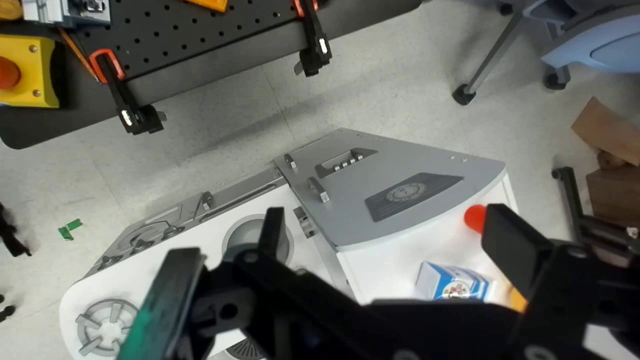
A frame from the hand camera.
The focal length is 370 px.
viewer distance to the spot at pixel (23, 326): 119 centimeters
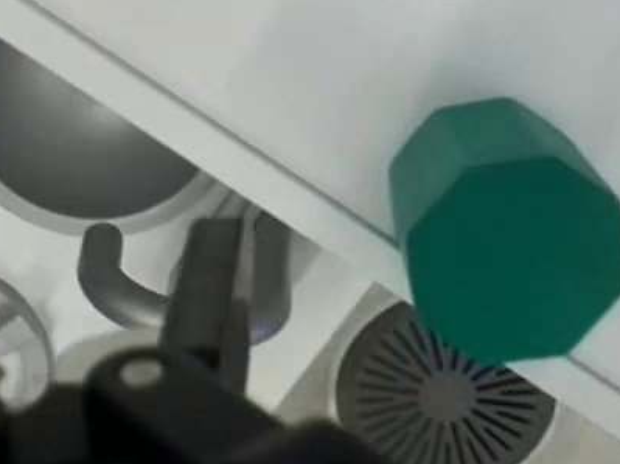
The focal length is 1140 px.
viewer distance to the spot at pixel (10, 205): 61 centimeters
